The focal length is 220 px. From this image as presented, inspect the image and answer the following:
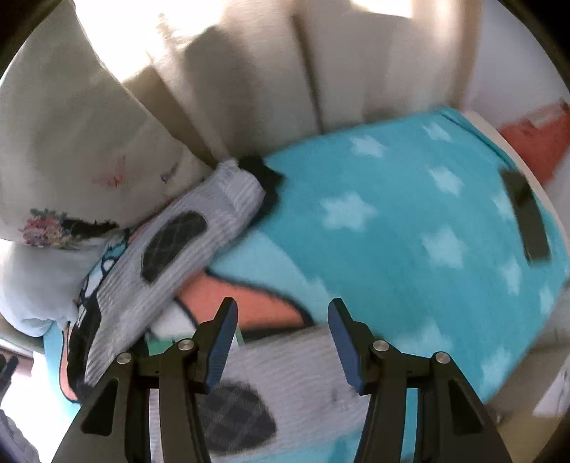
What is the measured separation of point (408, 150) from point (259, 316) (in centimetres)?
26.5

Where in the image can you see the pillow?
[71,142]

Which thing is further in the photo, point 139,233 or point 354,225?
point 139,233

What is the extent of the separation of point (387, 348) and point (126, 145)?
236mm

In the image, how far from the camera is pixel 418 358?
6.4 centimetres

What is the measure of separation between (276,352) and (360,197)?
17.2 centimetres

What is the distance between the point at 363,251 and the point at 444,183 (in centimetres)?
14.5

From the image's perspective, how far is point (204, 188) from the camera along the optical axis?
0.854 ft

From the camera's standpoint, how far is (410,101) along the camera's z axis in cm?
27.6

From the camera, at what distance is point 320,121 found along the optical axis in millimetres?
280

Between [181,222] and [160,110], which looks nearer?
[160,110]

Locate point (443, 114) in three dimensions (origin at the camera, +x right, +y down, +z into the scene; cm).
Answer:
(28.5, -23.0, 25.8)

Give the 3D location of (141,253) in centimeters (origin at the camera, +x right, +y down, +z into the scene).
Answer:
(-18.2, 1.2, 23.8)

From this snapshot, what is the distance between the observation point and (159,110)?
17.6cm

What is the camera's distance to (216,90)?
0.187m

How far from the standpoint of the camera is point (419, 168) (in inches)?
8.60

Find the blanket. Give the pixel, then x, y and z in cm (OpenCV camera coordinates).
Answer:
[410,221], at (12.9, -2.3, 19.5)

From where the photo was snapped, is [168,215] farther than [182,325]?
Yes

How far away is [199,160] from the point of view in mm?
248
